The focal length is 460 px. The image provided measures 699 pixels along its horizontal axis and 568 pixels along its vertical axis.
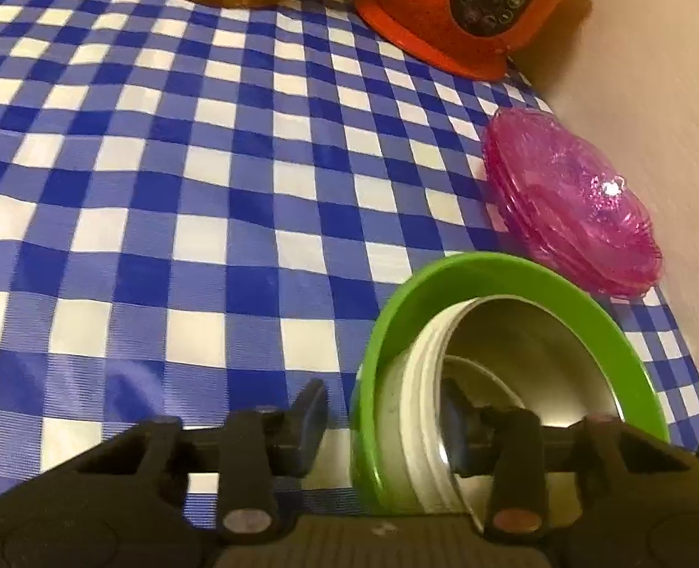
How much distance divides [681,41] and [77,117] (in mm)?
558

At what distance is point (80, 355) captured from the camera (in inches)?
6.94

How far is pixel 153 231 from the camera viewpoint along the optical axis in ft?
0.735

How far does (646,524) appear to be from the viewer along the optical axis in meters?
0.051

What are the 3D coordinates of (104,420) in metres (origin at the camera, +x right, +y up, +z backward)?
(-0.103, -0.056, -0.166)

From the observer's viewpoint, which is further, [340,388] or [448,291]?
[340,388]

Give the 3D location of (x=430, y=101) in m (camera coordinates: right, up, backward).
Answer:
(0.075, 0.173, -0.407)

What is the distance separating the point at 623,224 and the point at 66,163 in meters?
0.425

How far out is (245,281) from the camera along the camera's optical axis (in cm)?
22.9

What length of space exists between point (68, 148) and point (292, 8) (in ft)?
0.985

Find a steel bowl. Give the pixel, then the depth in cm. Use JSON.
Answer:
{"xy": [530, 343], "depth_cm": 17.8}

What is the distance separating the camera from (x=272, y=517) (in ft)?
0.209

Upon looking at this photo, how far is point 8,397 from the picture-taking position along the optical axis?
15.2cm

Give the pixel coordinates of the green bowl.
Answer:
(388, 331)

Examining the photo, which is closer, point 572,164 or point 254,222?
point 254,222

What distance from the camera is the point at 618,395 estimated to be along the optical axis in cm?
17.2

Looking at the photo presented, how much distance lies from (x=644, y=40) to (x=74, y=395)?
1.954 ft

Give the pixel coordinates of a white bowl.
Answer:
[412,380]

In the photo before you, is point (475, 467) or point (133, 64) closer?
point (475, 467)

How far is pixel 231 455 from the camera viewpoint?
83mm
